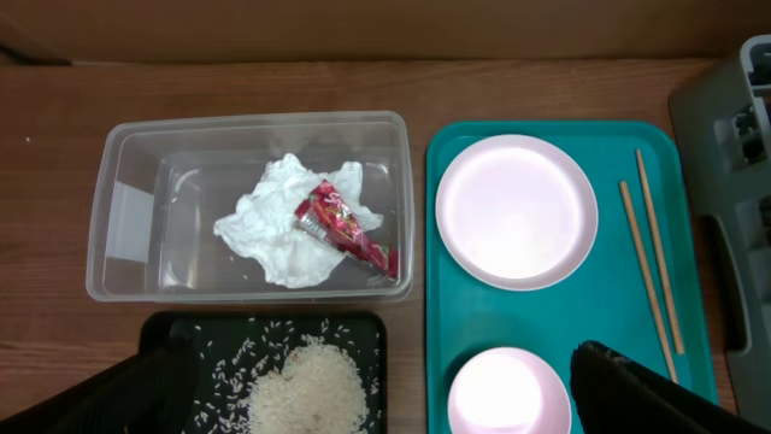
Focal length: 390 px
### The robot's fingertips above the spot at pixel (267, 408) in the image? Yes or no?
Yes.

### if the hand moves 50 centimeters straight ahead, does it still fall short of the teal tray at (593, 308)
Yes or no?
no

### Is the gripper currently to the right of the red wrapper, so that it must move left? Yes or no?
yes

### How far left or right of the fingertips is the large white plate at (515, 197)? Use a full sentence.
For the fingers to line up with the large white plate at (515, 197), the hand should shift 15.6 centimeters to the right.

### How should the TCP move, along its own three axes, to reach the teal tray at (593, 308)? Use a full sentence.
It's 23.7 centimeters to the right, 21.8 centimeters down and 28.6 centimeters forward in the gripper's frame.

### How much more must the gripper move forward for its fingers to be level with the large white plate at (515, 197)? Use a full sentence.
The fingertips would draw even with the large white plate at (515, 197) after a forward move of 36.9 centimeters.

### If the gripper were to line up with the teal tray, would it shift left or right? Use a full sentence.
To center on the teal tray, the arm must translate right.

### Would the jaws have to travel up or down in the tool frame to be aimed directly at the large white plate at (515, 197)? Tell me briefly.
It's down.

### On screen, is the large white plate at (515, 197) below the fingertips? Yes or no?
No.

